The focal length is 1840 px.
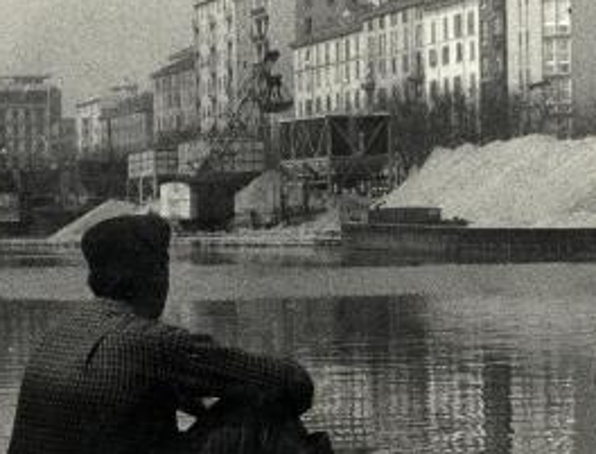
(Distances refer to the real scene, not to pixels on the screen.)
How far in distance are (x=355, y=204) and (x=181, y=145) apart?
7.99 meters

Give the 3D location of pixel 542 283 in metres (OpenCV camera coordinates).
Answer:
(5.15, 1.19, 38.94)

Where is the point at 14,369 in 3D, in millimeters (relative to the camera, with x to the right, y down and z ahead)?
(-3202, 1605, 20732)

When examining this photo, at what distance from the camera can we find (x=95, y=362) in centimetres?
523

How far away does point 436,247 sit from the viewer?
2417 inches

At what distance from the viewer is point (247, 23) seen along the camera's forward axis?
7400cm

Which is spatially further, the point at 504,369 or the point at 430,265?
the point at 430,265

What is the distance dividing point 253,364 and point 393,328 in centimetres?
2115

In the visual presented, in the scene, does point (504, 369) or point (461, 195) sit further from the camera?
point (461, 195)

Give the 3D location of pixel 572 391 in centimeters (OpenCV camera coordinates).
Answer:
(248, 149, 1671)

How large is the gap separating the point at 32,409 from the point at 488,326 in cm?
2123

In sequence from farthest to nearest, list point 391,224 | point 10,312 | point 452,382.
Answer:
point 391,224
point 10,312
point 452,382

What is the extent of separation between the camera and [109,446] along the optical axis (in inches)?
205

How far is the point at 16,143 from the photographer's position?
75025mm

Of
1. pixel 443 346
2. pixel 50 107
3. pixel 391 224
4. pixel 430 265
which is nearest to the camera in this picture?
pixel 443 346

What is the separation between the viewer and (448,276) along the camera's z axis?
4369cm

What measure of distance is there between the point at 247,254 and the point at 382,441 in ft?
162

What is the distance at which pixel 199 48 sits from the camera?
233 feet

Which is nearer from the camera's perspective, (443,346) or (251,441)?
(251,441)

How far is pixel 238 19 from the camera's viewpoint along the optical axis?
7205 centimetres

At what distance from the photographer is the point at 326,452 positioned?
5.09 m

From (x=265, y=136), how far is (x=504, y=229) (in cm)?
2261

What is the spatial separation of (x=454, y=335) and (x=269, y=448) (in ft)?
64.4
